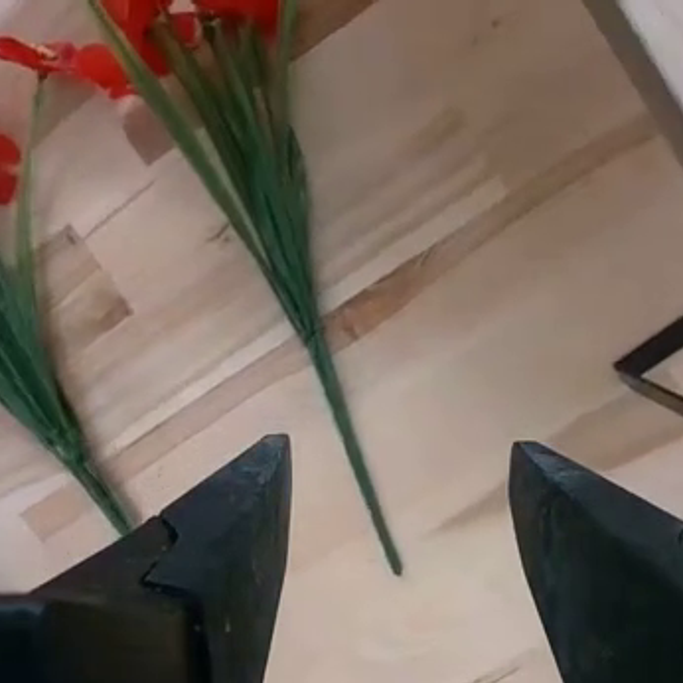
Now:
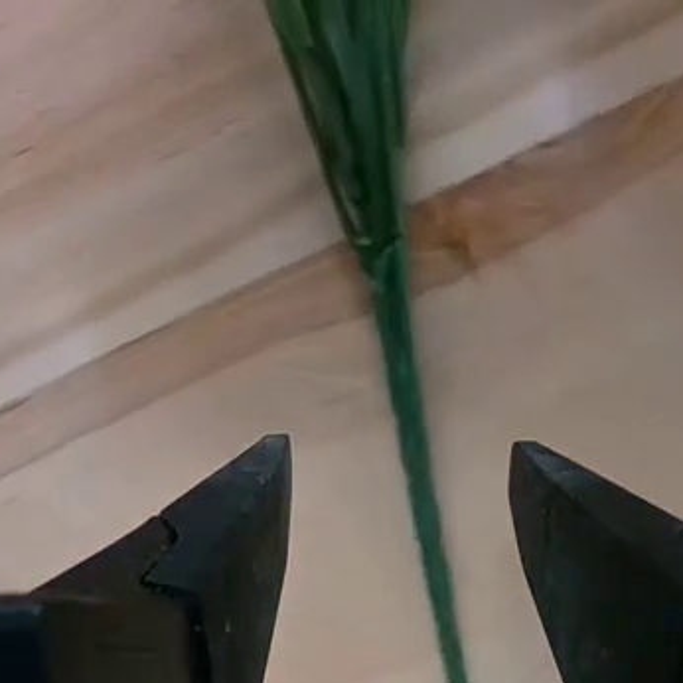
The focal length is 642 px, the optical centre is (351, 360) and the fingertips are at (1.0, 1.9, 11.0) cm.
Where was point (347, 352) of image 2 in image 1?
[306, 383]
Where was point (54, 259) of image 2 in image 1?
[175, 357]
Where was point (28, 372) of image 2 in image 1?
[168, 407]
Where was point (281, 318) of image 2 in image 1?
[276, 371]
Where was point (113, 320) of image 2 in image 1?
[203, 380]
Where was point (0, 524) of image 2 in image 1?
[159, 480]
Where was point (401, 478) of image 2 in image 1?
[340, 438]
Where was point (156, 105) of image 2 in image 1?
[212, 289]
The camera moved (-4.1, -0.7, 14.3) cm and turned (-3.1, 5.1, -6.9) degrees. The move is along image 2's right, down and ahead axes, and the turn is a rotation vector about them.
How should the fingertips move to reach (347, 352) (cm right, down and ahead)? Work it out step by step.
Same point in image 1: (306, 383)
Lens distortion: small
With the camera's turn undone = (306, 383) rotated by (3.1, -5.1, 6.9) degrees = (248, 339)
Parallax in x = 248 − 347 = -99 px
Pixels from centre = 248 − 351 = -103 px
Depth = (focal length × move right − pixels from centre × move ahead) ÷ parallax = (642 × (-4.1) − (-103) × 14.3) ÷ (-99) = (-2632.2 − (-1472.9)) ÷ (-99) = -1159.3 ÷ (-99) = 11.7 cm
Right of the camera = (x − centre x) × depth ÷ focal length = (347 − 351) × 11.7 ÷ 642 = -0.1 cm
Down from the camera = (y − centre y) × depth ÷ focal length = (352 − 360) × 11.7 ÷ 642 = -0.1 cm
Offset = (right, down, depth) − fingertips = (-0.1, -0.1, 11.7) − (1.0, 1.9, 11.0) = (-1.1, -2.0, 0.7) cm
Between the fingers? maybe
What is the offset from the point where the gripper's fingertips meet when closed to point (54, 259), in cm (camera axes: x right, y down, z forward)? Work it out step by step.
Same point in image 1: (175, 357)
Lens distortion: small
With the camera's turn undone = (175, 357) rotated by (3.1, -5.1, 6.9) degrees = (115, 296)
Parallax in x = 115 − 54 = 61 px
Pixels from centre = 115 − 351 = -236 px
Depth = (focal length × move right − pixels from centre × move ahead) ÷ parallax = (642 × (-4.1) − (-236) × 14.3) ÷ 61 = (-2632.2 − (-3374.8)) ÷ 61 = 742.6 ÷ 61 = 12.2 cm
Right of the camera = (x − centre x) × depth ÷ focal length = (54 − 351) × 12.2 ÷ 642 = -5.6 cm
Down from the camera = (y − centre y) × depth ÷ focal length = (259 − 360) × 12.2 ÷ 642 = -1.9 cm
Offset = (right, down, depth) − fingertips = (-5.6, -1.9, 12.2) − (1.0, 1.9, 11.0) = (-6.6, -3.8, 1.2) cm
Between the fingers? no
